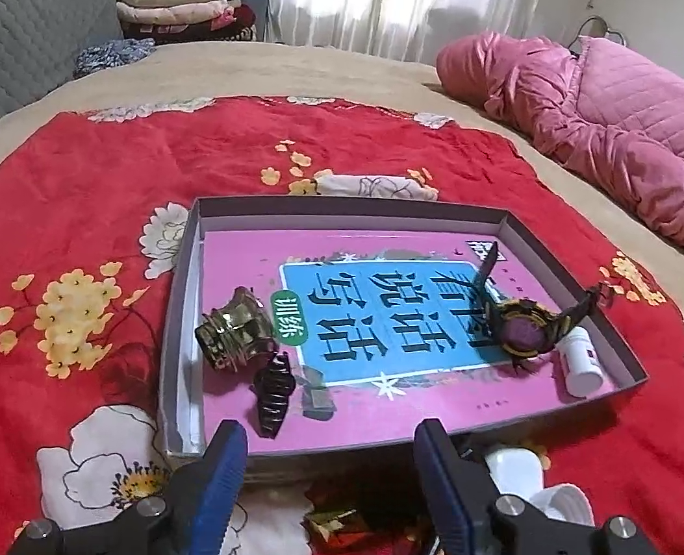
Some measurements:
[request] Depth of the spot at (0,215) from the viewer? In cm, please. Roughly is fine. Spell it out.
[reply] Twenty-nine centimetres
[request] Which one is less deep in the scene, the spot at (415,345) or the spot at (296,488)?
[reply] The spot at (296,488)
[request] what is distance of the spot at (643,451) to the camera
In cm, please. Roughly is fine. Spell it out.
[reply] Twenty-one centimetres
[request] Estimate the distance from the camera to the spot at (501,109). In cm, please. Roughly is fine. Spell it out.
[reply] Ninety centimetres
